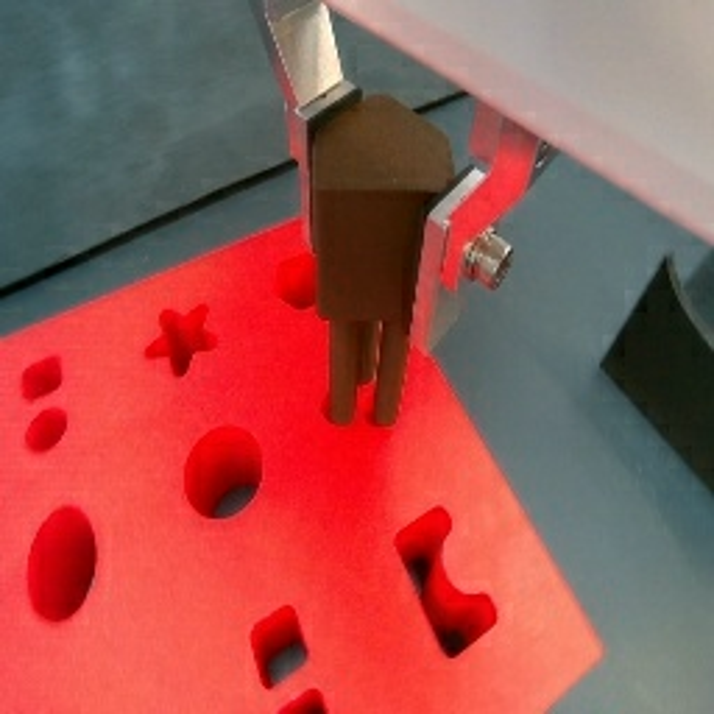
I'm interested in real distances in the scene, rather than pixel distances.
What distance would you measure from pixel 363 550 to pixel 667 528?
18.1 centimetres

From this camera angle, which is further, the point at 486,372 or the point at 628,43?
the point at 486,372

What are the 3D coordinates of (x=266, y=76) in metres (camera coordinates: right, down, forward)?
(-0.068, -0.176, 0.359)

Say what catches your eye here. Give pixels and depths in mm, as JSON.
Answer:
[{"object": "peg", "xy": [366, 238], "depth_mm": 126}]

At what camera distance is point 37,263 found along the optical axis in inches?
12.19

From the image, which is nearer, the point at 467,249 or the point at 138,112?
the point at 467,249

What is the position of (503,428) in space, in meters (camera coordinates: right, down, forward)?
(0.095, 0.031, 0.267)

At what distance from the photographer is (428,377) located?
22.2cm

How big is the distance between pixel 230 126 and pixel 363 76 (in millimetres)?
126

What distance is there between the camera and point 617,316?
312 millimetres

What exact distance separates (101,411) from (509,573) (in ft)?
0.632

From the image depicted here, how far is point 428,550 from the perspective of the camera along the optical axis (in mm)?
214

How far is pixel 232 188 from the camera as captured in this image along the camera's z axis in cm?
36.6

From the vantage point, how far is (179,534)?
7.18 inches

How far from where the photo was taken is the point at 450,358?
0.290 m

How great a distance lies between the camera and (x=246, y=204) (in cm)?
35.6

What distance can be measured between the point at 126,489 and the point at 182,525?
0.030 metres

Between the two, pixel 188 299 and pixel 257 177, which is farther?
pixel 257 177
